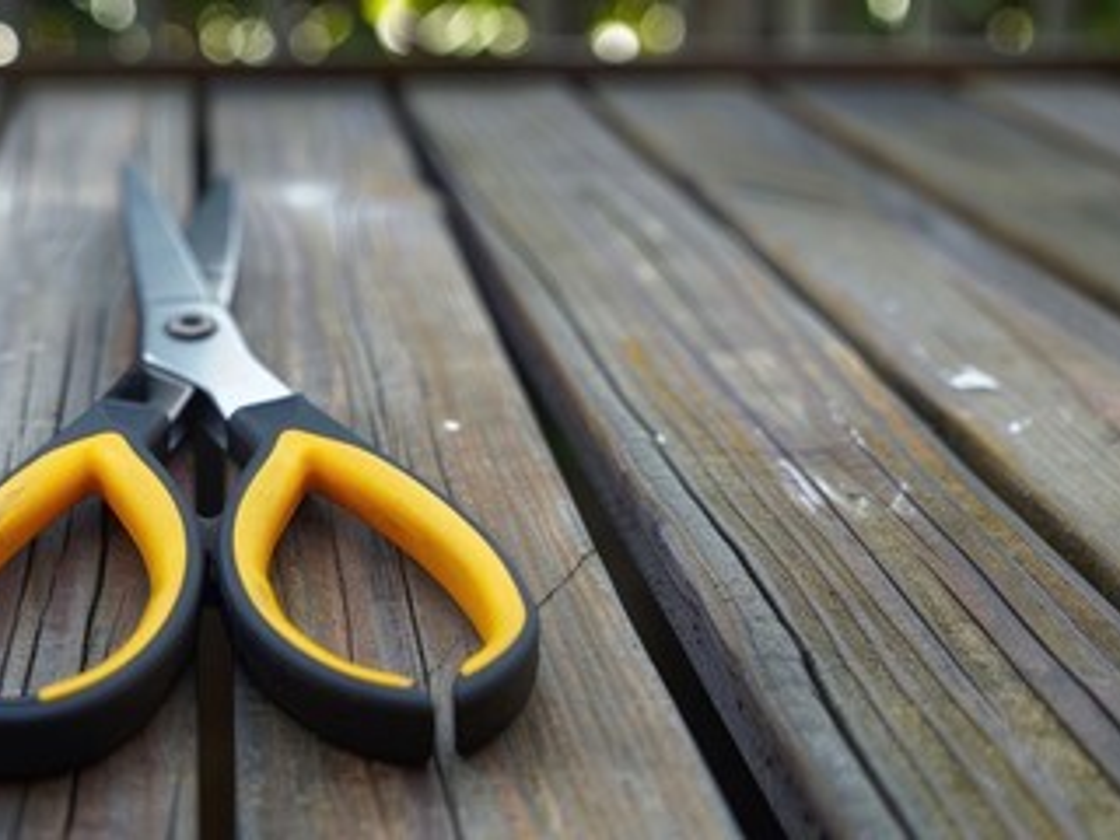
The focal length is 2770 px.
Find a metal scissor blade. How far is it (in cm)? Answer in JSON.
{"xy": [159, 250], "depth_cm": 55.8}
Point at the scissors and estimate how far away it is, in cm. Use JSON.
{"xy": [183, 561], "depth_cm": 39.8}
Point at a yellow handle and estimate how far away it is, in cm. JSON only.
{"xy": [19, 530], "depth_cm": 41.4}
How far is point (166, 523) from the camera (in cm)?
40.9
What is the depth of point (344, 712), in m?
0.37
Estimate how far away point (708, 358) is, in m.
0.53
